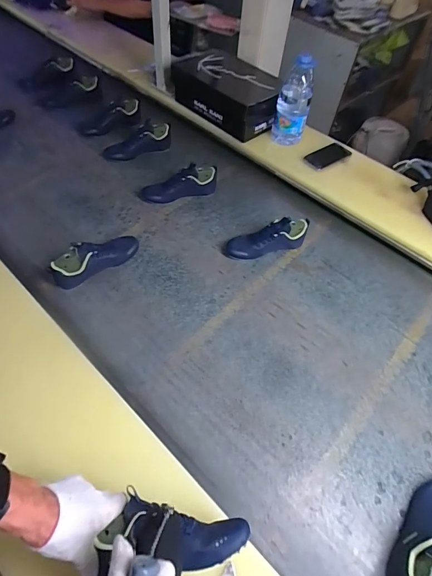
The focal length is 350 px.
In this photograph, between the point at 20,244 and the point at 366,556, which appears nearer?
the point at 366,556

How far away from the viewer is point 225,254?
915mm

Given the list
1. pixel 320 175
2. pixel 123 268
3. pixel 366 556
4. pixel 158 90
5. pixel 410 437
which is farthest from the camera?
pixel 158 90

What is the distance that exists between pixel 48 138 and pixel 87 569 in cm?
112.0

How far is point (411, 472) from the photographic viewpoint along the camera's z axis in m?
0.650

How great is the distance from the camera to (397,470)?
0.651 m

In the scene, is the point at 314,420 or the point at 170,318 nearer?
the point at 314,420

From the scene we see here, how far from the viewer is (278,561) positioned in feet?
1.812

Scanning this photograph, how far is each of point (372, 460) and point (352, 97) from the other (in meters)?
2.549

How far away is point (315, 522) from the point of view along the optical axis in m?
0.587

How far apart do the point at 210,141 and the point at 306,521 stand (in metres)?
1.094

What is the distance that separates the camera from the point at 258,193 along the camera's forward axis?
1.074 m

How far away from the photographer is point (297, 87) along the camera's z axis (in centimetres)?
113.2

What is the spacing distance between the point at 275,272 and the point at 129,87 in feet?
3.074

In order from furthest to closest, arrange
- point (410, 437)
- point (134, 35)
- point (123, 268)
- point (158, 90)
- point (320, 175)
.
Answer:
point (134, 35), point (158, 90), point (320, 175), point (123, 268), point (410, 437)

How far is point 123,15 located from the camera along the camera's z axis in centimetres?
156.4

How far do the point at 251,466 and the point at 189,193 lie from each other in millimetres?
734

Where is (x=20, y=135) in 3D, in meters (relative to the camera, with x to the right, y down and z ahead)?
(-0.622, -0.484, 1.106)

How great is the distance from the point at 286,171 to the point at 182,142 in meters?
0.362

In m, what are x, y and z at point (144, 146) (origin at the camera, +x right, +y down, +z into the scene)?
(-0.230, -0.454, 1.120)

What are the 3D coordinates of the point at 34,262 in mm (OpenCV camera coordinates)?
(-432, -60, 829)

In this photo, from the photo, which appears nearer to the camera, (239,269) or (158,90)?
(239,269)

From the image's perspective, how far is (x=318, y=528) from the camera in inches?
22.92
